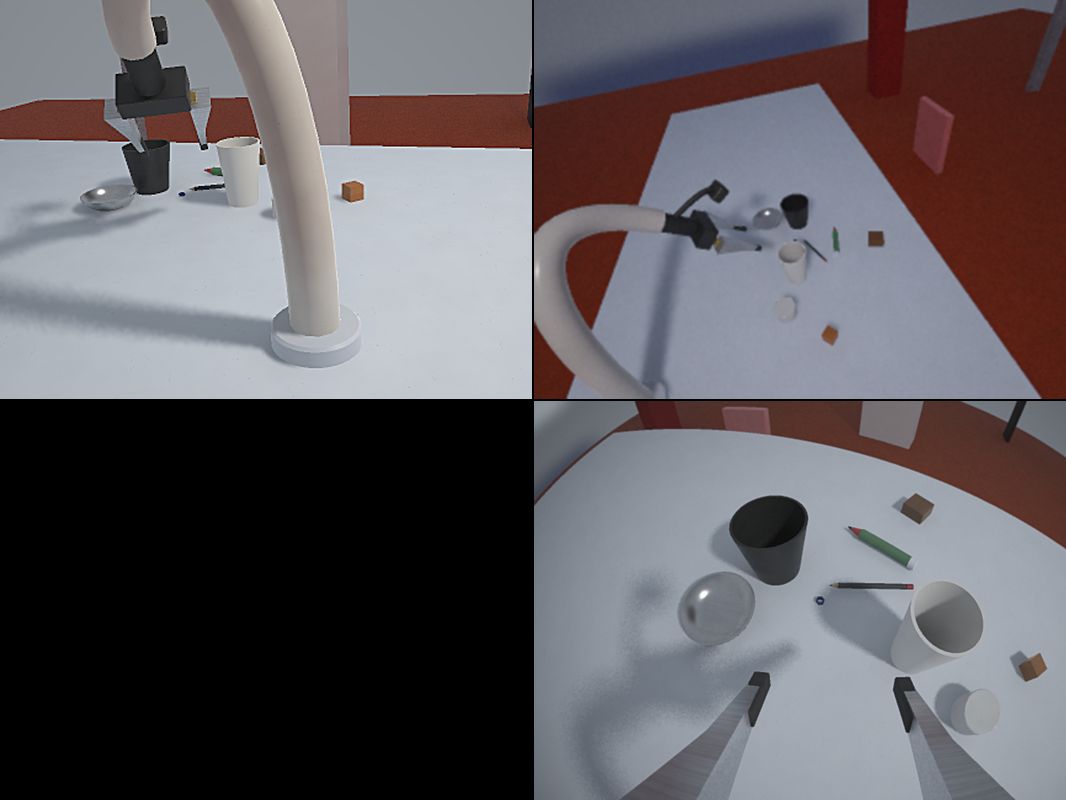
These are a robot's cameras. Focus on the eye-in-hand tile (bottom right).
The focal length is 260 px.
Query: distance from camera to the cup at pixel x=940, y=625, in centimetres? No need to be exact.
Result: I'd estimate 24 centimetres.
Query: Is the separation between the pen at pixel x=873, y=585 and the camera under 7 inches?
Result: no
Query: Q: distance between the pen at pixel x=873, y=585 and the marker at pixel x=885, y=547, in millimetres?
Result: 63 millimetres or so.
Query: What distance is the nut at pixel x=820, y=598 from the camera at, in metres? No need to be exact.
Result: About 0.31 metres from the camera.
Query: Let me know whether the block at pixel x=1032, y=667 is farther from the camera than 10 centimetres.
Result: yes
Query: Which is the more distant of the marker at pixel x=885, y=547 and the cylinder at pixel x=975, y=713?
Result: The marker is deeper.
